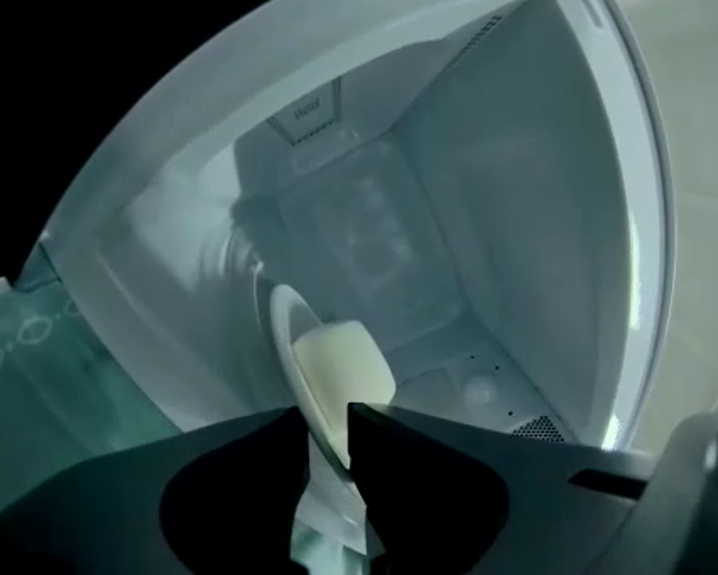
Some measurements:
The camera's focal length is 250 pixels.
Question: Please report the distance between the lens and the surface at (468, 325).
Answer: Close to 35.8 centimetres.

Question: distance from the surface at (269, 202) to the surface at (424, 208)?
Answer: I get 19.8 centimetres.

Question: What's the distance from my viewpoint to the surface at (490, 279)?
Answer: 28.6 centimetres.

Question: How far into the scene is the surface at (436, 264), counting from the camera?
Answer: Depth: 35.7 centimetres.

